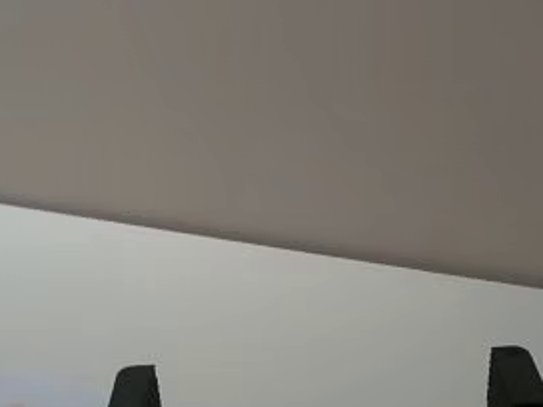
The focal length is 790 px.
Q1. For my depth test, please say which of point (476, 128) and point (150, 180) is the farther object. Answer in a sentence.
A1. Point (150, 180) is the more distant one.

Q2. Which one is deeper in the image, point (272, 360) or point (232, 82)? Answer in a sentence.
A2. The farther one is point (232, 82).

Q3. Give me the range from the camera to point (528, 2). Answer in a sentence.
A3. I'd say 18.0 inches.

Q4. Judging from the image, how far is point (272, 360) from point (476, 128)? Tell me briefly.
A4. Looks like 7.6 inches.

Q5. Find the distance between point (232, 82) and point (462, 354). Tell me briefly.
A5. 9.3 inches or so.

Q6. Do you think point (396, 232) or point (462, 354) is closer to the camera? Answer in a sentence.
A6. Pretty sure it's point (462, 354).

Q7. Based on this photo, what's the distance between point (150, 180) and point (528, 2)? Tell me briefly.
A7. Roughly 11.7 inches in a straight line.

